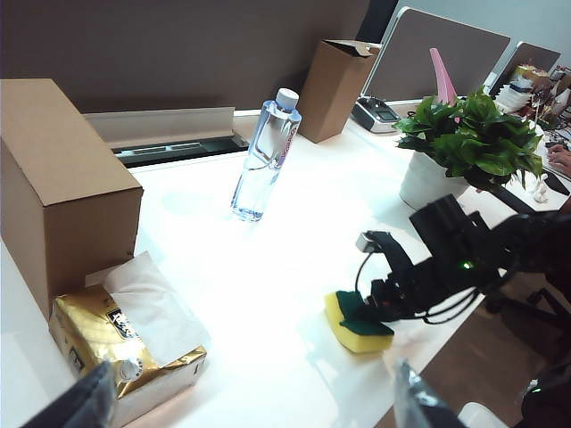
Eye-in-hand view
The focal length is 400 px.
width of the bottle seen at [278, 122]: 5.8 centimetres.
